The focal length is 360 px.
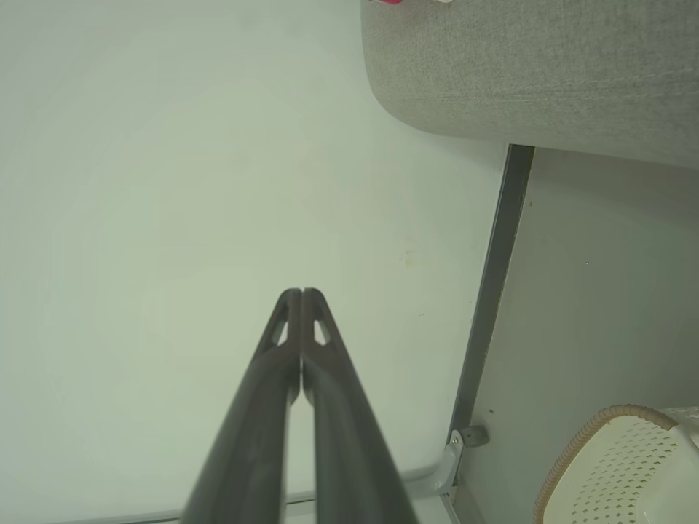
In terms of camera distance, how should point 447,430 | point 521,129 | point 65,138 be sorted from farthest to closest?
point 447,430, point 65,138, point 521,129

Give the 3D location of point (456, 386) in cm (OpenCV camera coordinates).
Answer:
(25.5, 29.8, 85.1)

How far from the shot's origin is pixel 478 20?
0.219 meters

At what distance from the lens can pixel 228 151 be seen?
54.0cm

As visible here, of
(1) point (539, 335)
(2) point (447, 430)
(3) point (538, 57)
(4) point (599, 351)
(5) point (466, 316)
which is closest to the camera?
(3) point (538, 57)

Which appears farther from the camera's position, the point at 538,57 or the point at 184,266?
the point at 184,266

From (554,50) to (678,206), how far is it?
0.392 metres

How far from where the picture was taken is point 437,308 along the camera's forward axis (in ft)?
2.457

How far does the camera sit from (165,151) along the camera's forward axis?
0.517 metres

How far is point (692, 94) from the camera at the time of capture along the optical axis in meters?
0.142

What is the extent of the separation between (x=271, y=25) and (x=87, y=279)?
1.588ft

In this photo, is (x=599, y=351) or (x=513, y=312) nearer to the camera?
(x=599, y=351)

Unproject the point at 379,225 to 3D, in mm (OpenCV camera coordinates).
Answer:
(54, -64, 647)

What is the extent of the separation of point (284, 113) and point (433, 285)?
418mm

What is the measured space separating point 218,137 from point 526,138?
420mm

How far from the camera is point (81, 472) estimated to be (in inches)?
27.54

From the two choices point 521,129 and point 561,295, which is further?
point 561,295

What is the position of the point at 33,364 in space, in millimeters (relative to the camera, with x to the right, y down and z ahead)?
(-577, 185, 580)

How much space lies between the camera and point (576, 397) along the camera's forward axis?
593mm

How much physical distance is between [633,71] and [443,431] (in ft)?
3.041

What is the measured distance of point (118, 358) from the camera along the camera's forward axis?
623 millimetres

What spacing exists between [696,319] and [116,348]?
86.0 centimetres

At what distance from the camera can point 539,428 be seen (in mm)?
674
